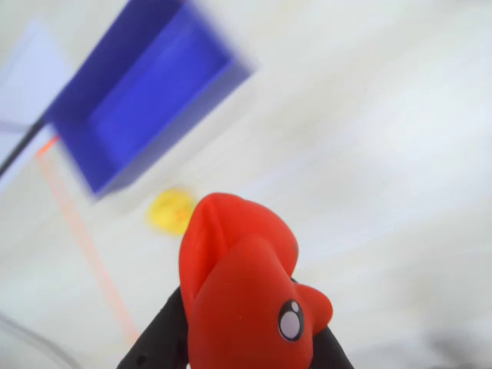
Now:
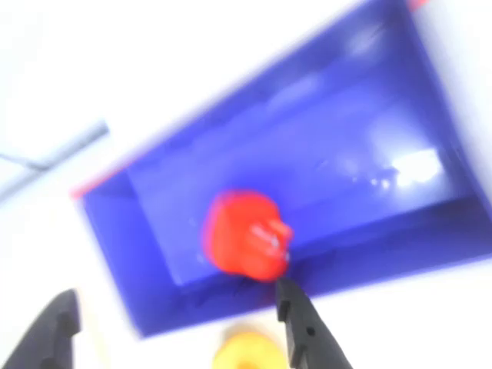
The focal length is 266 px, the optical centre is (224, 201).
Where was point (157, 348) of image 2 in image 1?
[118, 270]
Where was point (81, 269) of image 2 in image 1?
[63, 235]
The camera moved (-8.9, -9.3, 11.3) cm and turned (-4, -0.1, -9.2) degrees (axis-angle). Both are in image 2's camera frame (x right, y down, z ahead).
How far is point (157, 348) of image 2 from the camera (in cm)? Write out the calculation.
Match in image 1: (118, 270)
Lens distortion: small
With the camera's turn undone = (118, 270) rotated by (4, 0.1, 9.2) degrees = (112, 233)
Disparity in y = 233 − 348 = -115 px
Pixels from centre = 233 − 201 = 32 px
Depth = (focal length × move down − pixels from centre × move ahead) ÷ disparity = (266 × (-9.3) − 32 × 11.3) ÷ (-115) = (-2473.8 − 361.6) ÷ (-115) = -2835.4 ÷ (-115) = 24.7 cm
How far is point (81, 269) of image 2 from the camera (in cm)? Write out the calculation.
Match in image 1: (63, 235)
Lens distortion: small
With the camera's turn undone = (63, 235) rotated by (4, 0.1, 9.2) degrees = (62, 190)
Disparity in y = 190 − 269 = -79 px
Pixels from centre = 190 − 201 = -11 px
Depth = (focal length × move down − pixels from centre × move ahead) ÷ disparity = (266 × (-9.3) − (-11) × 11.3) ÷ (-79) = (-2473.8 − (-124.3)) ÷ (-79) = -2349.5 ÷ (-79) = 29.7 cm
